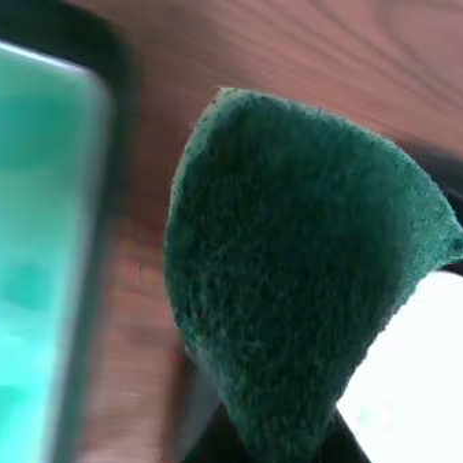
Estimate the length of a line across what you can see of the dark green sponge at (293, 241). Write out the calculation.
Real span ≈ 4.9 cm
Endpoints: (200, 366), (373, 135)
Span in the image = sqrt((373 - 200)^2 + (366 - 135)^2) = 289 px
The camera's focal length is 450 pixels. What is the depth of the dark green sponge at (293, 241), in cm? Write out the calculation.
Distance = focal length * real span / span in the image = 450 * 4.9 / 289 = 7.6 cm
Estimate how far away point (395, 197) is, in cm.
7.7
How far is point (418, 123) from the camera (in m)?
0.318
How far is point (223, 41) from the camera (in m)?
0.249
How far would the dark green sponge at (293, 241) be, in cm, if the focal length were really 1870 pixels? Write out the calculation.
Distance = focal length * real span / span in the image = 1870 * 4.9 / 289 = 31.7 cm
